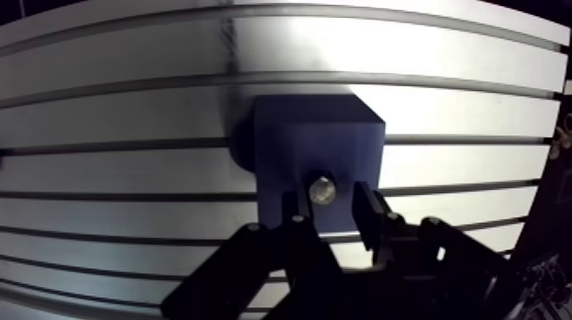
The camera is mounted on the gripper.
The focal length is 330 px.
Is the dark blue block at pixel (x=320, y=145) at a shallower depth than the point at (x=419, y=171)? Yes.
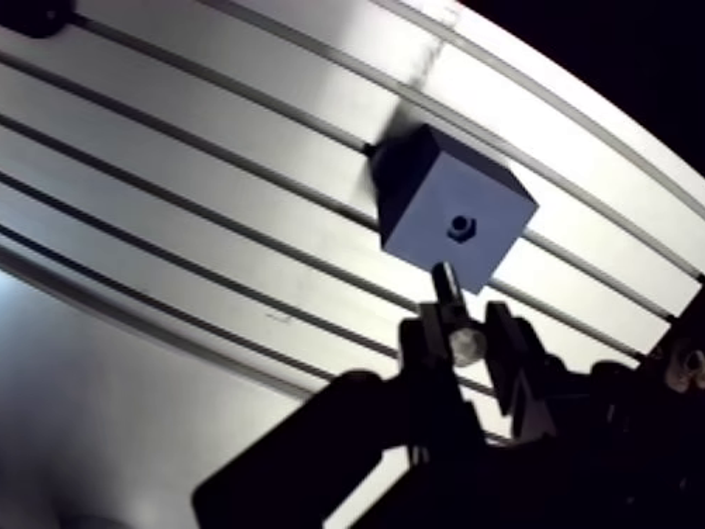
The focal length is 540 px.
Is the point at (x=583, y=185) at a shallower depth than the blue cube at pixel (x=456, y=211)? No.
